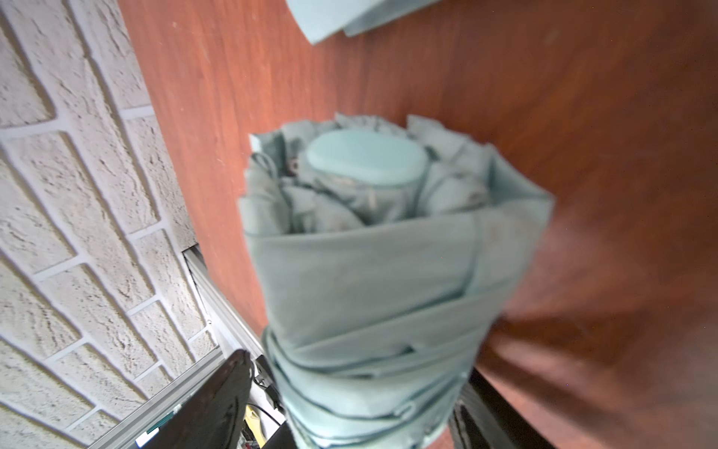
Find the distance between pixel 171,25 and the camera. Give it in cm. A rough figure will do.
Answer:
about 14cm
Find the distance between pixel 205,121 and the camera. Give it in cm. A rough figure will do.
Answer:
about 16cm
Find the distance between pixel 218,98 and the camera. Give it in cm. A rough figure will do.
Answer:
about 13cm
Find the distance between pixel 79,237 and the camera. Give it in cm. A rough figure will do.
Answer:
about 31cm
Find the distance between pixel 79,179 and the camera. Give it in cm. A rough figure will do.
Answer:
about 29cm
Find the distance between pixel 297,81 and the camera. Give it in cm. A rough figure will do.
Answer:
about 9cm
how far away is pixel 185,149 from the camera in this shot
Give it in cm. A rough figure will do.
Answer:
about 21cm
